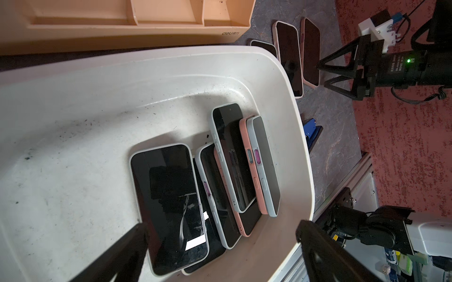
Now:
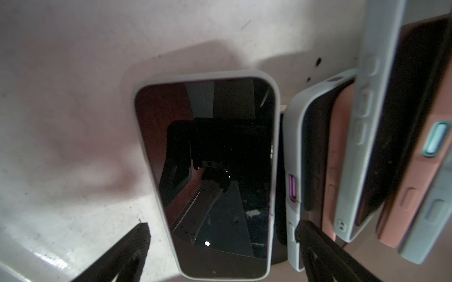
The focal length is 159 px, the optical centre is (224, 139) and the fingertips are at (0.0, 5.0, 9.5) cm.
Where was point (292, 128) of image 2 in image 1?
[198, 160]
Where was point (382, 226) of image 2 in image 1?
[258, 203]
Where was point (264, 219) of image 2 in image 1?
[197, 208]
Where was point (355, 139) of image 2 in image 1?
[220, 159]
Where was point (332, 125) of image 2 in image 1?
[215, 157]
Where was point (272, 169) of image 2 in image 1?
[195, 183]
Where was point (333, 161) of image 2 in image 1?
[221, 172]
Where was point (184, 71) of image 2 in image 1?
[151, 146]
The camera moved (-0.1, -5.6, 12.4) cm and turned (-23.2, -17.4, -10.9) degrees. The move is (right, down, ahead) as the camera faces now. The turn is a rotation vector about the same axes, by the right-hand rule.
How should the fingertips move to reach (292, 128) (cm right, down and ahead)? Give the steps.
Match in image 1: (198, 160)
Lens distortion: small
Corrected for the turn = (198, 160) rotated by (23.2, 17.4, 10.9) degrees = (250, 94)
Parallax in x = 250 − 292 = -42 px
Pixels from centre = 250 − 224 = 26 px
Depth = (focal length × move right − pixels from centre × move ahead) / parallax = (159 × (-0.1) − 26 × 12.4) / (-42) = (-15.9 − 322.4) / (-42) = -338.3 / (-42) = 8.1 cm
Right of the camera = (x − centre x) × depth / focal length = (292 − 224) × 8.1 / 159 = 3.5 cm
Down from the camera = (y − centre y) × depth / focal length = (128 − 139) × 8.1 / 159 = -0.6 cm
From the fingertips = (right, down, depth) − fingertips = (3.5, -0.6, 8.1) − (0.0, 5.0, 9.5) = (3.5, -5.6, -1.4) cm
Between the fingers? no
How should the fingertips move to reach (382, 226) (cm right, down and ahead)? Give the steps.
Match in image 1: (258, 203)
Lens distortion: small
Corrected for the turn = (258, 203) rotated by (23.2, 17.4, 10.9) degrees = (301, 148)
Parallax in x = 301 − 382 = -81 px
Pixels from centre = 301 − 224 = 77 px
Depth = (focal length × move right − pixels from centre × move ahead) / parallax = (159 × (-0.1) − 77 × 12.4) / (-81) = (-15.9 − 954.8) / (-81) = -970.7 / (-81) = 12.0 cm
Right of the camera ≈ 12.0 cm
Down from the camera ≈ 6.2 cm
From the fingertips = (right, down, depth) − fingertips = (12.0, 6.2, 12.0) − (0.0, 5.0, 9.5) = (12.0, 1.2, 2.5) cm
Between the fingers? no
